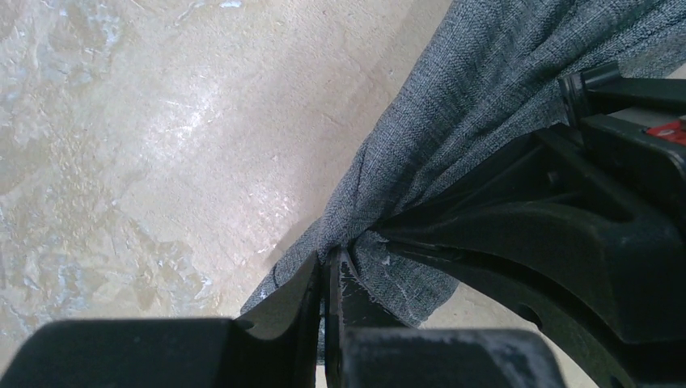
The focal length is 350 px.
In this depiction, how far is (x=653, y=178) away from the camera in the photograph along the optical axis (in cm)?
6.1

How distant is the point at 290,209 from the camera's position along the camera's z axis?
0.182m

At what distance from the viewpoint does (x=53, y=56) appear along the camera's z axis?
158mm

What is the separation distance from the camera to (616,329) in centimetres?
6.2

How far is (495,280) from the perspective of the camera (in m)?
0.111

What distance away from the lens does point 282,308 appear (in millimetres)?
86

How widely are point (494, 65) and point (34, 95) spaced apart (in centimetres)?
20.9

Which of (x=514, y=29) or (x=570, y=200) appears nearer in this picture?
(x=570, y=200)

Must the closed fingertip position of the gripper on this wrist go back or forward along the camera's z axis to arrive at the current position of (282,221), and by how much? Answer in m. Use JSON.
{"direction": "forward", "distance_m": 0.036}

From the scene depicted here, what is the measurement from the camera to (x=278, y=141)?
0.566 ft

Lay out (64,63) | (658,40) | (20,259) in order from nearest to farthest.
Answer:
(658,40)
(64,63)
(20,259)

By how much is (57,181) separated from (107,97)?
52 mm

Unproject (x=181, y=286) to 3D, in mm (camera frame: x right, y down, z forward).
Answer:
(-93, 49, 192)

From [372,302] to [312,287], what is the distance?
2.0 cm

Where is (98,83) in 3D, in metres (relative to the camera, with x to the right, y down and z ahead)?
(-0.118, -0.054, 0.162)

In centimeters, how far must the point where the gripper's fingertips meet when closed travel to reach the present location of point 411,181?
4.8

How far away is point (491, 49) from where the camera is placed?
5.45 inches

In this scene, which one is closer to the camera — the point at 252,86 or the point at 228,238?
the point at 252,86

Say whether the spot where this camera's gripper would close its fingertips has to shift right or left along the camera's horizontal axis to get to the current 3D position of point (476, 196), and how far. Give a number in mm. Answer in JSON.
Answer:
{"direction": "right", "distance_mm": 55}

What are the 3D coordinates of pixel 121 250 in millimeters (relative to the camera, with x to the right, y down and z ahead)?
(-122, 29, 185)

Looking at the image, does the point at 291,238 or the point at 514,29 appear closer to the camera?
the point at 514,29

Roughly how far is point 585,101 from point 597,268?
75 millimetres

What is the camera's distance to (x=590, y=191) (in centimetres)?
8.0

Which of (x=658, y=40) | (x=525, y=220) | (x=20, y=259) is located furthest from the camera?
(x=20, y=259)

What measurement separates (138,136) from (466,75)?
0.507ft

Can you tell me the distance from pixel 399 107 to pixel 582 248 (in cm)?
9.4

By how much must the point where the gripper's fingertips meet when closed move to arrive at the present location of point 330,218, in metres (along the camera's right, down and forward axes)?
(0.000, -0.016, 0.002)
